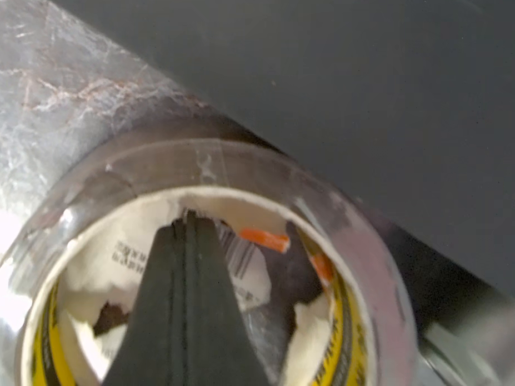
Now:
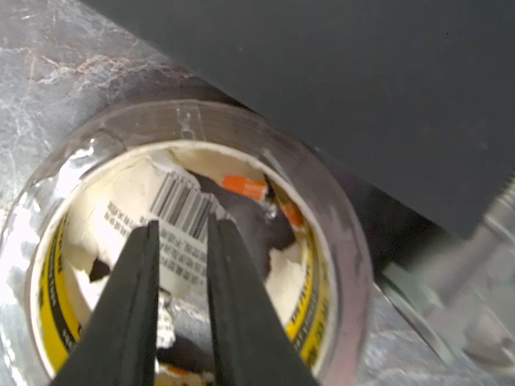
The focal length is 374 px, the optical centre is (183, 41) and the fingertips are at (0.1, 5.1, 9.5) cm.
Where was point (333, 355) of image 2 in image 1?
out of view
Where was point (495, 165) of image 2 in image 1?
out of view
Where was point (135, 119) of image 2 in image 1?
[147, 161]
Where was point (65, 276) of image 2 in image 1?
[62, 330]
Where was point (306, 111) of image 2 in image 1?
[347, 155]
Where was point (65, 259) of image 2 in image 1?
[62, 310]
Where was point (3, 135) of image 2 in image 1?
out of view
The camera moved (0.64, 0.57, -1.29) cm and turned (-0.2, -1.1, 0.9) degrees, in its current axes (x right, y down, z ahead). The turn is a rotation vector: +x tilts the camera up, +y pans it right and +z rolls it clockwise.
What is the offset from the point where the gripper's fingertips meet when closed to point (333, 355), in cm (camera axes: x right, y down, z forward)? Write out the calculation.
In image 1: out of view, so can't triangulate
Estimated depth: about 9.9 cm
Right of the camera: about 4.0 cm
Down from the camera: about 7.8 cm
Offset = (right, down, depth) - fingertips = (4.0, 7.8, 9.9) - (0.1, 5.1, 9.5) = (3.9, 2.7, 0.4) cm
Between the fingers? no
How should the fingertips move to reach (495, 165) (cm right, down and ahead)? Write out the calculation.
In image 1: out of view, so can't triangulate
Estimated depth: about 9.1 cm
Right of the camera: about 7.6 cm
Down from the camera: about 2.8 cm
Offset = (right, down, depth) - fingertips = (7.6, 2.8, 9.1) - (0.1, 5.1, 9.5) = (7.5, -2.3, -0.4) cm
Between the fingers? no
